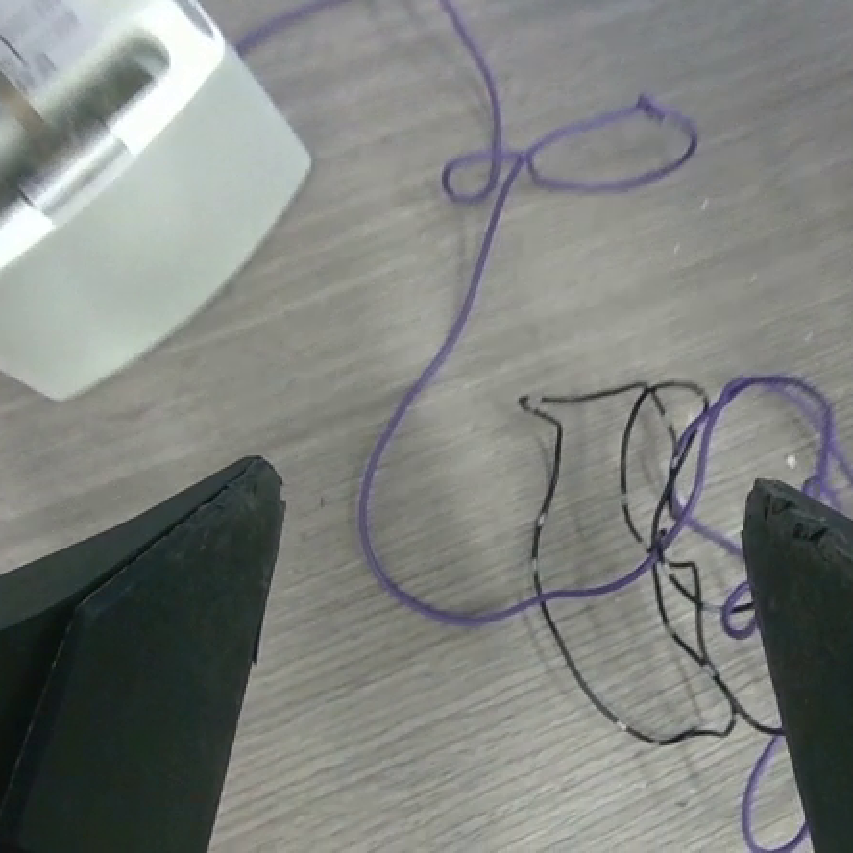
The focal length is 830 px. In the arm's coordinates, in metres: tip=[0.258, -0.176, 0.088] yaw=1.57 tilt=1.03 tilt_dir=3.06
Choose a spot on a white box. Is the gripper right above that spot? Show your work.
White box: pixel (2, 143)
Where the gripper would land: (477, 503)
Error right in the image ≈ -0.091 m
Error up in the image ≈ 0.063 m
Image right, in the arm's axes = (cos(yaw), sin(yaw)) = (cos(1.57), sin(1.57)) = (0.001, 1.000)
Image up, in the arm's axes = (-sin(yaw), cos(yaw)) = (-1.000, 0.001)
Move = error right · image right + error up · image up = -0.091 · (0.001, 1.000) + 0.063 · (-1.000, 0.001) = (-0.063, -0.091) m
New position = tip + move = (0.258, -0.176) + (-0.063, -0.091) = (0.195, -0.267) m
Distance to move = √((-0.063)² + (-0.091)²) = 0.111 m
Lined up (within 0.02 m)? 0.111 ≥ 0.02, so no
